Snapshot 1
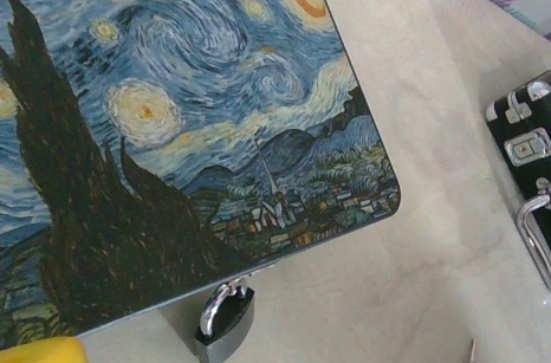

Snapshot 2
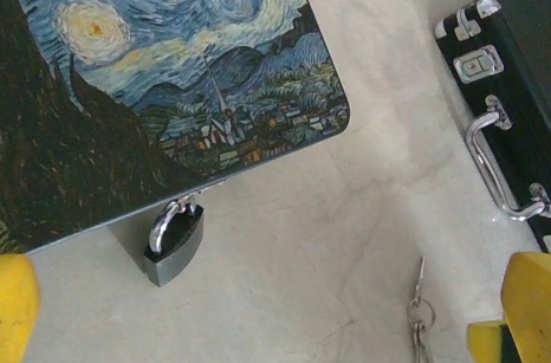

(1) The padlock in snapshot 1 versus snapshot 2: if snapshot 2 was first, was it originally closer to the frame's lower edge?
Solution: No
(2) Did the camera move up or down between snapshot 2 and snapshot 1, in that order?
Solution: Up
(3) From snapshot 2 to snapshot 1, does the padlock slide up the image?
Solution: No
